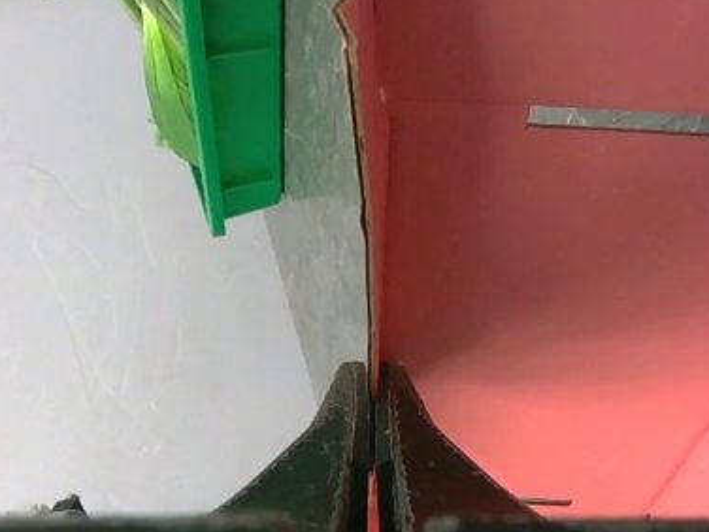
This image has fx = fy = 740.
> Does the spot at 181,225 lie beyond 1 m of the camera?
no
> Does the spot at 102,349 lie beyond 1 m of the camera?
no
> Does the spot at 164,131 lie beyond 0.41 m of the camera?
yes
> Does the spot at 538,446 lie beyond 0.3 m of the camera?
no
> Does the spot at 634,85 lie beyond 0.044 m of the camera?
yes
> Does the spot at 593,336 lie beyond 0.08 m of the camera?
yes
